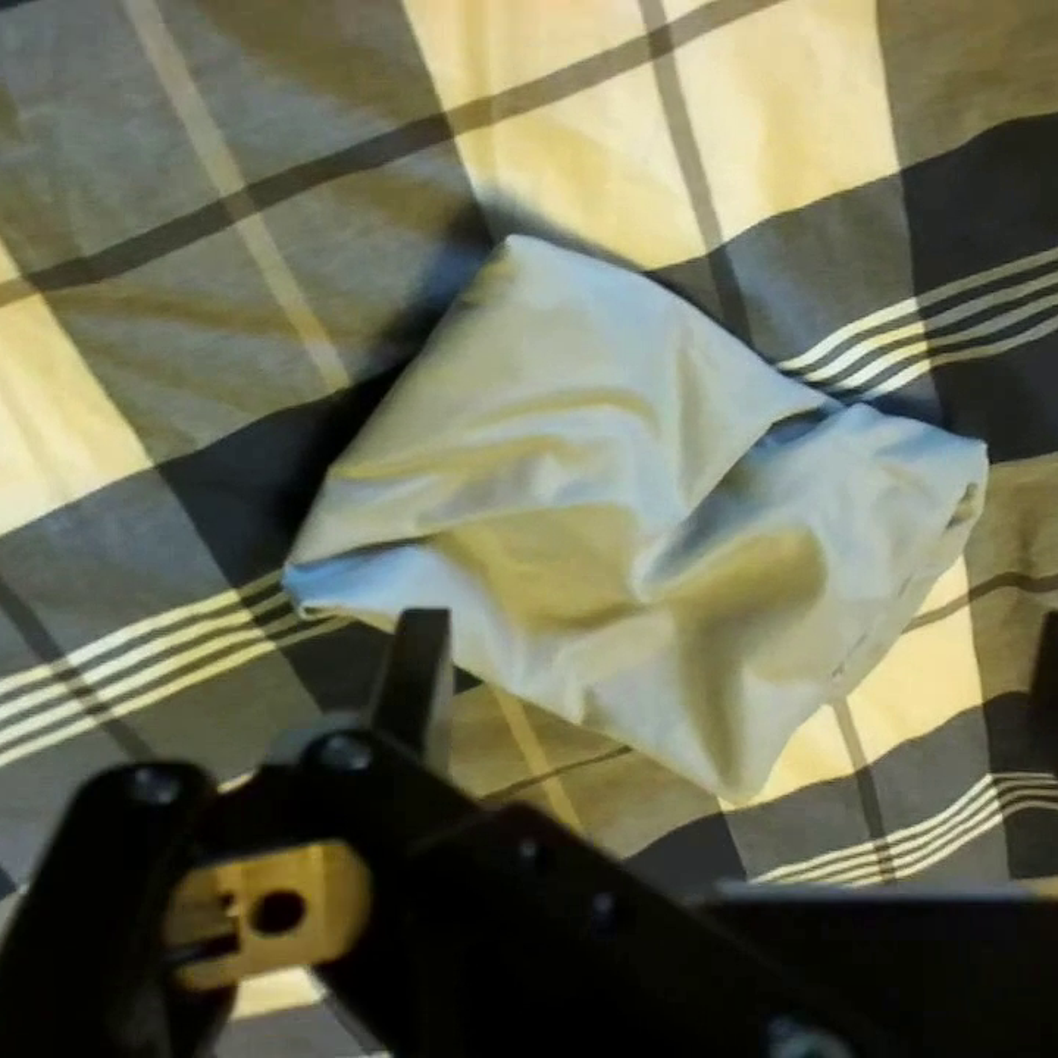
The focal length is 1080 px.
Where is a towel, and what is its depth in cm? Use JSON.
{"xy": [676, 526], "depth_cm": 43.7}
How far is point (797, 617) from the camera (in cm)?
44.5
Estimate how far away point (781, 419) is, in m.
0.450
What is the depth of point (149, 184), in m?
0.361
